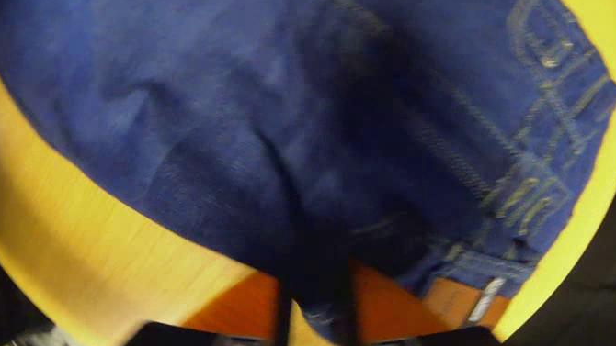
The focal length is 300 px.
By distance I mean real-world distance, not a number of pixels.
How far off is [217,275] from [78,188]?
0.11 meters

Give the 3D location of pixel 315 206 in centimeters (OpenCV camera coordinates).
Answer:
(0.4, 1.7, 13.4)

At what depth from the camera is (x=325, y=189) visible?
0.439 feet

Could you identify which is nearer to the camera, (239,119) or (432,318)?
(432,318)

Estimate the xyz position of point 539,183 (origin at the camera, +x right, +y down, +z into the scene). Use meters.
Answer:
(0.132, 0.011, 0.131)

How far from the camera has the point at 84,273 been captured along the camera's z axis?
0.15 meters

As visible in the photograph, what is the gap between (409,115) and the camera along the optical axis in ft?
0.44

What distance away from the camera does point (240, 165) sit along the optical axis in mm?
130

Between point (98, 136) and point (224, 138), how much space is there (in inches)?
2.95

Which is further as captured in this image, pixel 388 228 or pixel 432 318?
pixel 388 228

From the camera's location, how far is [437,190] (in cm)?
13.3

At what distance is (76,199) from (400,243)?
191 mm

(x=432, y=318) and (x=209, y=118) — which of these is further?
(x=209, y=118)

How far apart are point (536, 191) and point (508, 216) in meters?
0.03

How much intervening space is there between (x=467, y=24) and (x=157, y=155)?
0.18 meters

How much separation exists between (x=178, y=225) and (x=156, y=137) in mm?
50

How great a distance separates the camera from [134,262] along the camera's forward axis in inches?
5.85

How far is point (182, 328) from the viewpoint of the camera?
0.250 ft

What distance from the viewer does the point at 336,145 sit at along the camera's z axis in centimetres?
13.4

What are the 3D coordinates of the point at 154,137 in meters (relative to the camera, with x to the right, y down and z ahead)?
(-0.076, -0.018, 0.131)

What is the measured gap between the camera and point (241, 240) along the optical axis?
13.2 centimetres
